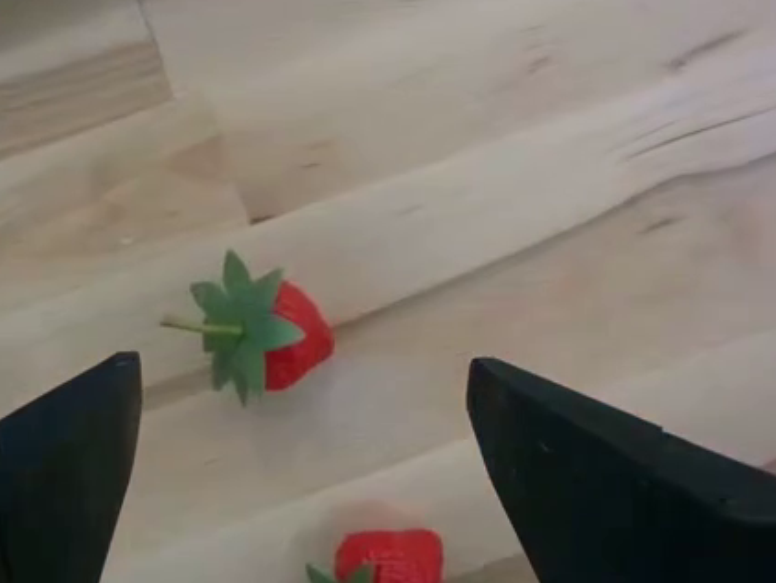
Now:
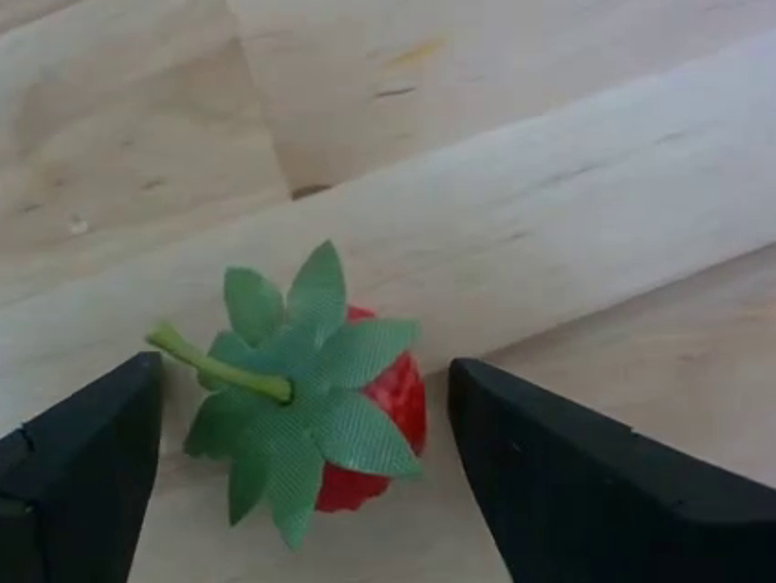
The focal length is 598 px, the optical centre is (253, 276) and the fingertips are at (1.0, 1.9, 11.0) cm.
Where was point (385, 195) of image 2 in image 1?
[306, 221]
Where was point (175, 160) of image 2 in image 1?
[183, 202]
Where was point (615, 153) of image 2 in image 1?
[433, 199]
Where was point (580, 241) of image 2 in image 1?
[417, 246]
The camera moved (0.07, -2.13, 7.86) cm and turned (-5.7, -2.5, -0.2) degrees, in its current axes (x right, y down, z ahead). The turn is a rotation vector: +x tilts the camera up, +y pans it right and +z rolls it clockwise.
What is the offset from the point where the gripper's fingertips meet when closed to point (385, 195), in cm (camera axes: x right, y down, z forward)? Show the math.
Match in image 1: (306, 221)
Lens distortion: small
Without the rotation = (306, 221) rotated by (5.7, 2.5, 0.2) degrees = (334, 160)
Parallax in x = 334 - 385 = -51 px
Pixels from centre = 334 - 253 = 81 px
Depth = (focal length * move right - pixels from centre * move ahead) / parallax = (598 * 0.07 - 81 * 7.86) / (-51) = (41.86 - 636.66) / (-51) = -594.8 / (-51) = 11.7 cm
Right of the camera = (x - centre x) * depth / focal length = (385 - 253) * 11.7 / 598 = 2.6 cm
Down from the camera = (y - centre y) * depth / focal length = (195 - 276) * 11.7 / 598 = -1.6 cm
Offset = (right, down, depth) - fingertips = (2.6, -1.6, 11.7) - (1.0, 1.9, 11.0) = (1.6, -3.5, 0.7) cm
Between the fingers? no
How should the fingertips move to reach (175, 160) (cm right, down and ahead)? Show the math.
Match in image 1: (183, 202)
Lens distortion: small
Without the rotation = (183, 202) rotated by (5.7, 2.5, 0.2) degrees = (209, 141)
Parallax in x = 209 - 175 = 34 px
Pixels from centre = 209 - 253 = -44 px
Depth = (focal length * move right - pixels from centre * move ahead) / parallax = (598 * 0.07 - (-44) * 7.86) / 34 = (41.86 - (-345.84)) / 34 = 387.7 / 34 = 11.4 cm
Right of the camera = (x - centre x) * depth / focal length = (175 - 253) * 11.4 / 598 = -1.5 cm
Down from the camera = (y - centre y) * depth / focal length = (160 - 276) * 11.4 / 598 = -2.2 cm
Offset = (right, down, depth) - fingertips = (-1.5, -2.2, 11.4) - (1.0, 1.9, 11.0) = (-2.5, -4.1, 0.4) cm
Between the fingers? no
